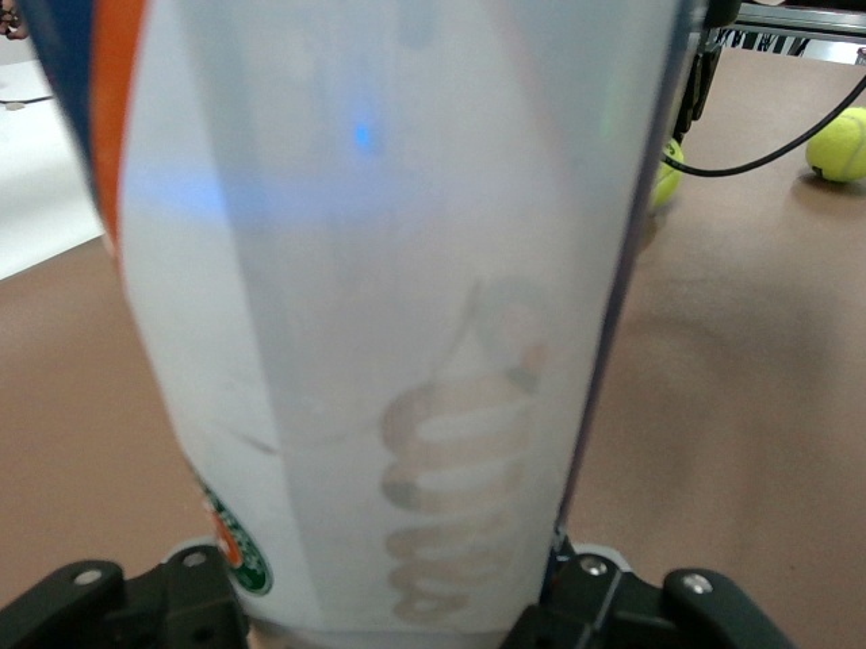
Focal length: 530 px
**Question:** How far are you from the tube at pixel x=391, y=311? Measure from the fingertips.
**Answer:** 122 millimetres.

